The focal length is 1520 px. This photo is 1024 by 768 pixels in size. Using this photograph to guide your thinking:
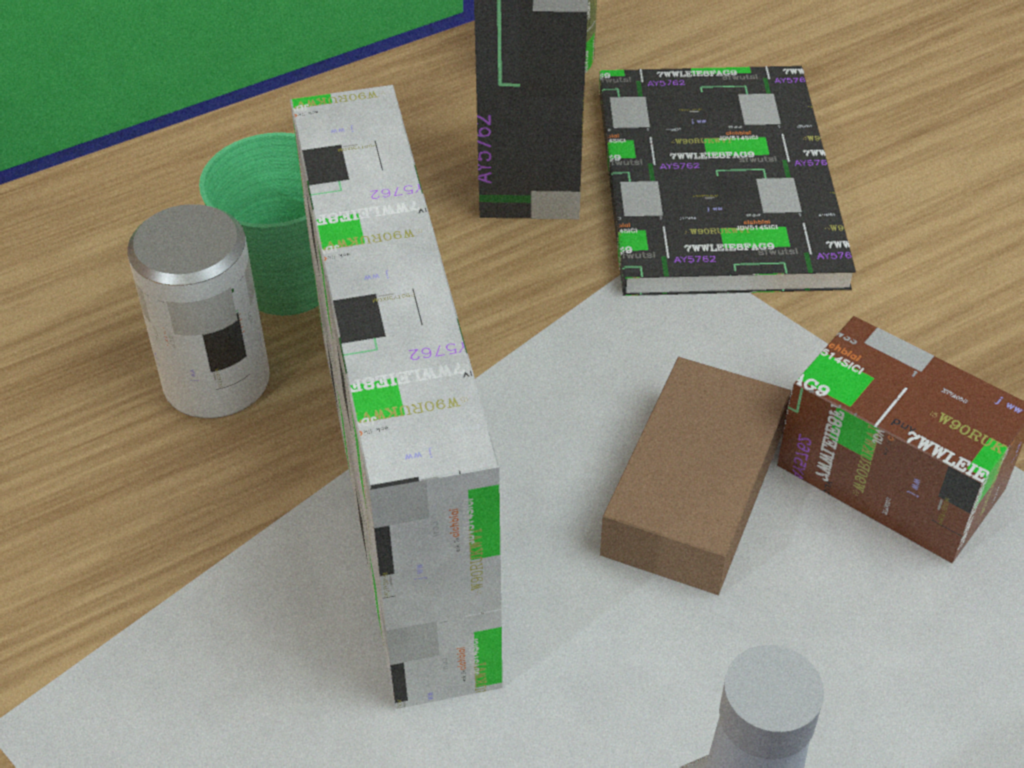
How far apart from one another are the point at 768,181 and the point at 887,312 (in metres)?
0.130

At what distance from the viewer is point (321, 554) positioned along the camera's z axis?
33.93 inches

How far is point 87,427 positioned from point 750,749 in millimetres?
575

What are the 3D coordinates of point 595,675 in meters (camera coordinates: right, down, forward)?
(0.044, 0.155, 0.809)

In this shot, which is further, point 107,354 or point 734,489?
point 107,354

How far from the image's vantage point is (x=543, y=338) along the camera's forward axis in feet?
3.194

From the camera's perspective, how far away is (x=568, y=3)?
91.8cm

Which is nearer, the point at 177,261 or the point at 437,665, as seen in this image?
the point at 437,665

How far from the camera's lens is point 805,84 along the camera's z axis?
112.1 cm

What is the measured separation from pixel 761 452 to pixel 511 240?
262 millimetres

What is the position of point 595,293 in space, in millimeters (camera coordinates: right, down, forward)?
(55, -59, 1000)

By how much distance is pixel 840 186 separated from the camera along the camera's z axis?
42.16 inches

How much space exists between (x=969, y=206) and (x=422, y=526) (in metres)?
0.550

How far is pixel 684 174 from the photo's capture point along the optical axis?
1054 millimetres

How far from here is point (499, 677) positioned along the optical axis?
31.29 inches

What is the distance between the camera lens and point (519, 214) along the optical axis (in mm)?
1046

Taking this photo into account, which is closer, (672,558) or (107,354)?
(672,558)
